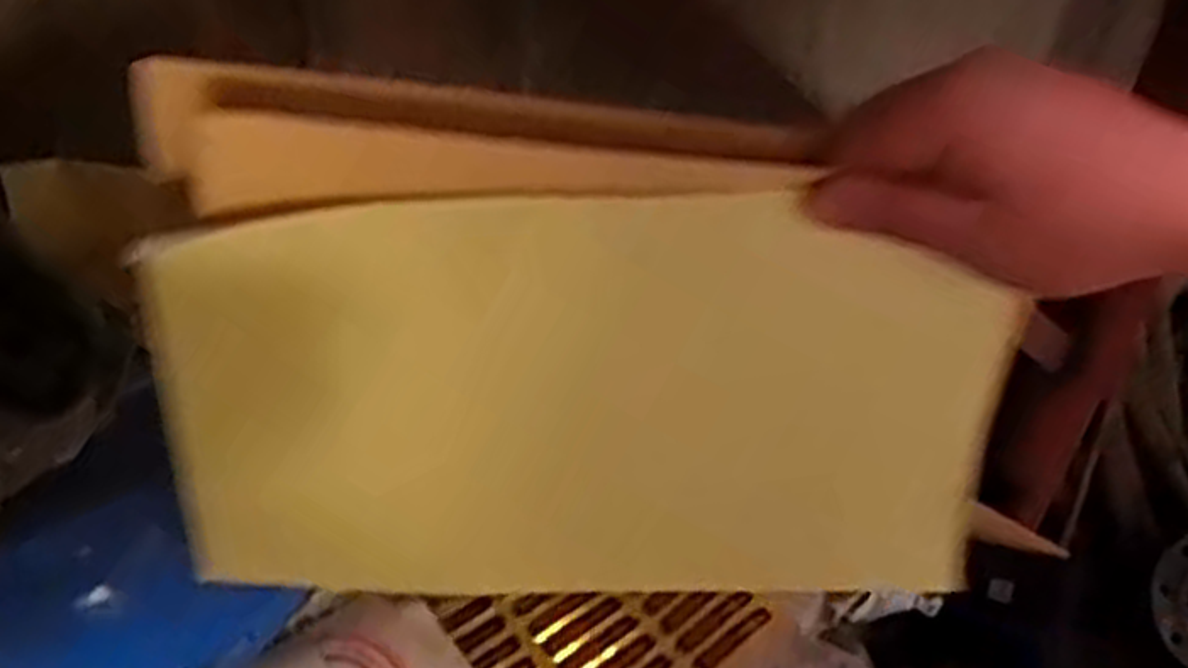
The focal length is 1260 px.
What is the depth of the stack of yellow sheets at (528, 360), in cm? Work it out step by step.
Edge pixels: (131, 268), (1017, 349)
True span ≈ 37.8 cm
Apparent span = √((1017 − 131)² + (349 − 268)²) = 890 px
Distance from the camera = focal length × true span ÷ apparent span = 1260 × 37.8 ÷ 890 = 53.5 cm
